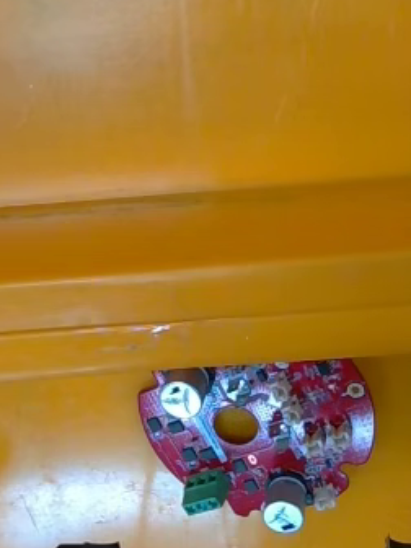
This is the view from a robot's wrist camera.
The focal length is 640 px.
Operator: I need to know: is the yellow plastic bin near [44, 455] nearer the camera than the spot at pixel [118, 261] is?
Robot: no
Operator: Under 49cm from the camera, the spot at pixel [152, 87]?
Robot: yes
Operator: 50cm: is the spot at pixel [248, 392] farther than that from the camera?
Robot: no
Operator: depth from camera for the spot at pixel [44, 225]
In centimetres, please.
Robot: 22cm
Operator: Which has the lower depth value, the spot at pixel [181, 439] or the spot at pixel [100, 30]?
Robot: the spot at pixel [100, 30]
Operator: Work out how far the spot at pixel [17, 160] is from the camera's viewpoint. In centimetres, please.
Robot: 23cm
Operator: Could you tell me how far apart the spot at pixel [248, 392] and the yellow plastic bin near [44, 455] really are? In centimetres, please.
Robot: 9cm
